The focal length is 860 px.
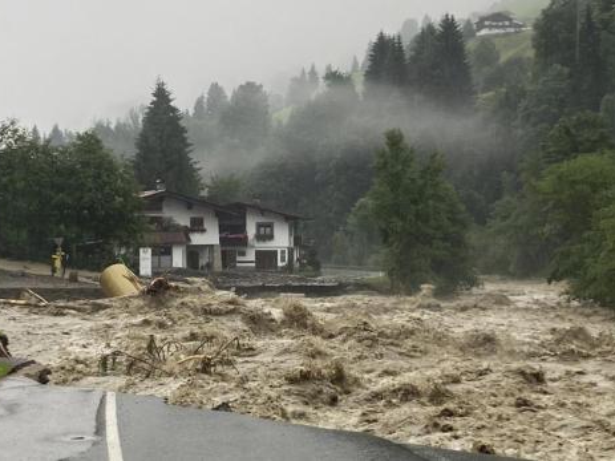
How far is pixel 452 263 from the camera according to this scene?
221 ft

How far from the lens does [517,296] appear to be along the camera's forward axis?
6421cm

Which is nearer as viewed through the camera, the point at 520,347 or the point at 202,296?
the point at 520,347

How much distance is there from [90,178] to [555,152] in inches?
1562

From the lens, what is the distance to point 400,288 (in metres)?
66.5

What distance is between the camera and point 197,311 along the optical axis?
124ft

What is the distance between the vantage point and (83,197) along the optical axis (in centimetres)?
6526

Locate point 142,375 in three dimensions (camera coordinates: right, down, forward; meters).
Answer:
(-3.70, 3.26, 19.21)

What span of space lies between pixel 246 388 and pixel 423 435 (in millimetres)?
4767

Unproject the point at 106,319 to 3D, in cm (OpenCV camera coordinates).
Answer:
(-863, 383, 3670)

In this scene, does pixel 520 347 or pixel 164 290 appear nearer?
pixel 520 347

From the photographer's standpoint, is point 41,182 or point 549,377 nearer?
point 549,377

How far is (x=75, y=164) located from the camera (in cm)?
6684

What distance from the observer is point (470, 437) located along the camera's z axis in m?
13.5

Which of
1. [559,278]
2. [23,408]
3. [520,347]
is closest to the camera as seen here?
[23,408]

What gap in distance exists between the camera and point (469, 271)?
223ft

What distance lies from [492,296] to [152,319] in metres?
32.6

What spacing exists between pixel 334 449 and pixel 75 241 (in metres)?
56.8

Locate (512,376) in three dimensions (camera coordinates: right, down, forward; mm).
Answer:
(4632, 3314, 19756)

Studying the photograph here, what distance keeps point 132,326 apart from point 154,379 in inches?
595

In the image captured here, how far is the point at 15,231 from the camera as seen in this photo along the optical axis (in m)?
67.1

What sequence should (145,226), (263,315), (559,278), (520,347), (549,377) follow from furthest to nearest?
(145,226) > (559,278) > (263,315) > (520,347) > (549,377)

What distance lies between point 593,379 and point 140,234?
5095cm
